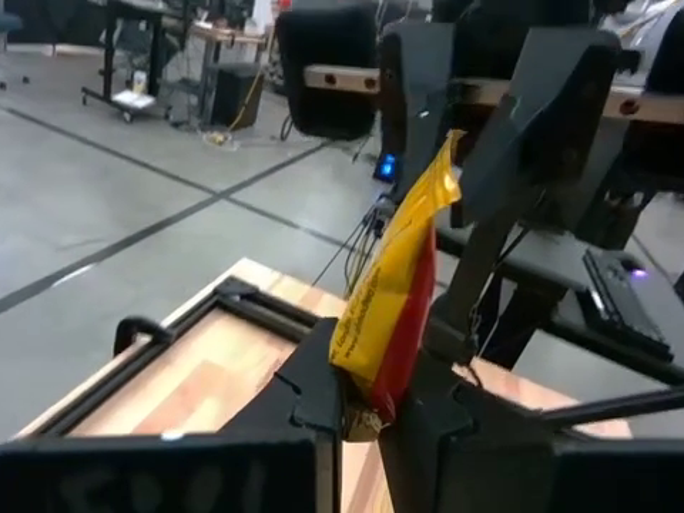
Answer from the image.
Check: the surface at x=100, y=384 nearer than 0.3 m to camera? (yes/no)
No

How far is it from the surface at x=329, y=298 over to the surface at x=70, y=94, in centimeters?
439.5

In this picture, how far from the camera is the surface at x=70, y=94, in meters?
4.141

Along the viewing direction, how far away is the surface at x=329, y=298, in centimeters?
88.7

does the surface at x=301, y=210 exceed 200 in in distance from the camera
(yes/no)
No

